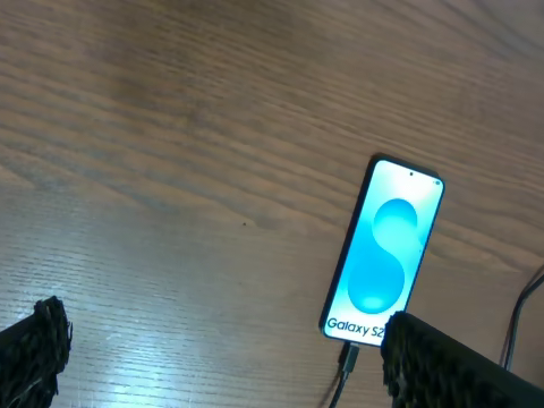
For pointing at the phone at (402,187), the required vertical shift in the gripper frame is down.
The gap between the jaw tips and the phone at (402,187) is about 0.266 m.
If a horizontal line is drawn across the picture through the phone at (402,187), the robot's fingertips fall below it.
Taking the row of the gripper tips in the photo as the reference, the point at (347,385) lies below it.
